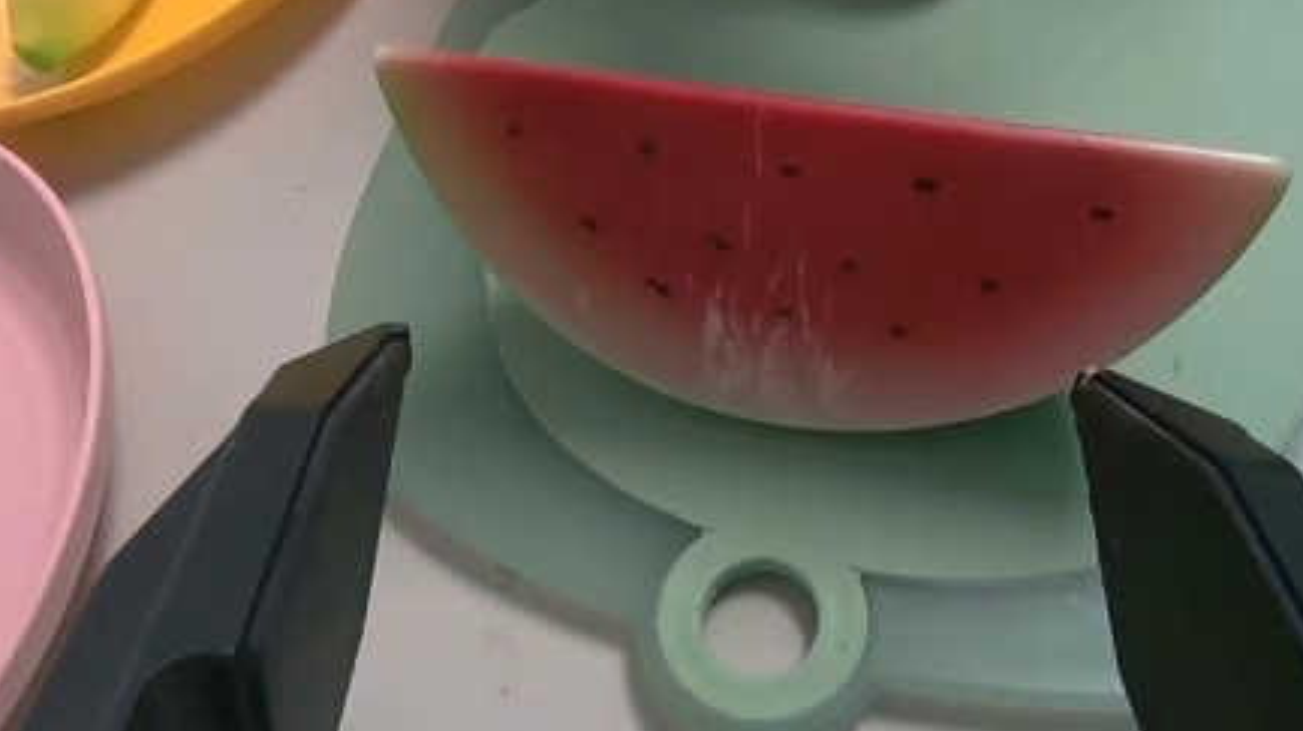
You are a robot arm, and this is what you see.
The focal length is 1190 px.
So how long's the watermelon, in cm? About 11.3 centimeters.
